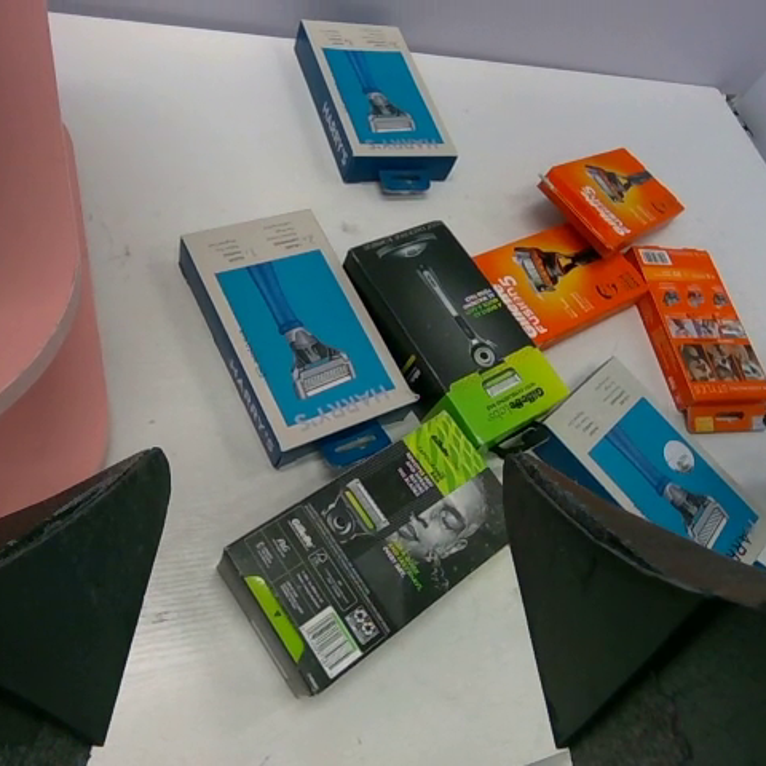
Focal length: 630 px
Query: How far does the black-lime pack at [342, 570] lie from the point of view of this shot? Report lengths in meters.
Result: 0.372 meters.
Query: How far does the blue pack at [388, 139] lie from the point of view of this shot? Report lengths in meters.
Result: 0.589 meters.
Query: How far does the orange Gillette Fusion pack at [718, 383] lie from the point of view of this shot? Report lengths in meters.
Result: 0.580 meters.
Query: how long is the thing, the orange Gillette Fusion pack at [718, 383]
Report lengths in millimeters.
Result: 197 millimeters.
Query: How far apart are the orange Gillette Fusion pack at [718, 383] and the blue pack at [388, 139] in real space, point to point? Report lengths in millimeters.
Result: 384 millimeters.
